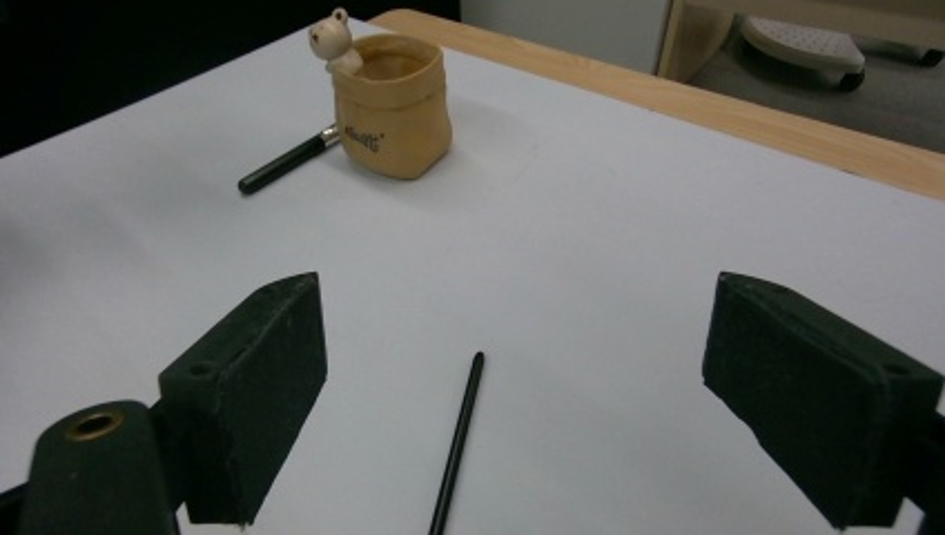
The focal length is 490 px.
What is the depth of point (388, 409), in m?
0.233
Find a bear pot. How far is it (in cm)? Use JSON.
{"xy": [393, 105], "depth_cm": 30.8}
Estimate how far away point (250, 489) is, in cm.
7.0
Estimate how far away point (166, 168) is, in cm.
38.5
